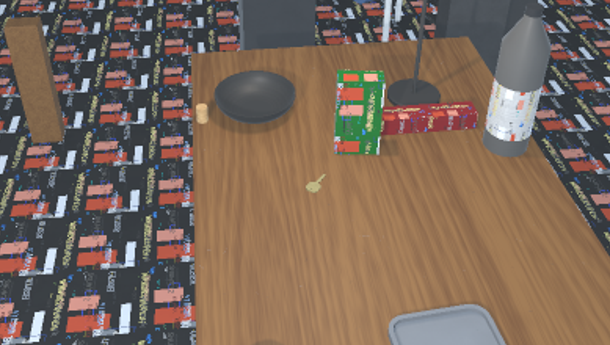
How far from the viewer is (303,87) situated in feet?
5.288

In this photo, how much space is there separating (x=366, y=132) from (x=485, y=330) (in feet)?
1.456

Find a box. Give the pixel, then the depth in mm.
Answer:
[358,112], 1366 mm

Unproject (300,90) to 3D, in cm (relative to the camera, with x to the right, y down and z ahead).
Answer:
(-1.0, -18.5, 160.2)

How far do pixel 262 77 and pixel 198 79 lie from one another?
6.26 inches

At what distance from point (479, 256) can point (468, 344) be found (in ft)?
0.601

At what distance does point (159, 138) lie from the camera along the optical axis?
2760 millimetres

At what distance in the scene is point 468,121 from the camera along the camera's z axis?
1488 mm

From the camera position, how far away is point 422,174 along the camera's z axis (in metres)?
1.392

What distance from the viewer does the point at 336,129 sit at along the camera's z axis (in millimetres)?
1393

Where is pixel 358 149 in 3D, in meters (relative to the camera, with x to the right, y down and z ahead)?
(0.105, -0.046, 1.426)

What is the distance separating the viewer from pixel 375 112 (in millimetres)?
1365

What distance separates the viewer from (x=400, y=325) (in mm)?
1125

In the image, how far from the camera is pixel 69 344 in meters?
2.057

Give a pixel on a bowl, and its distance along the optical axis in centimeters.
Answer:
(254, 96), 157.2 centimeters
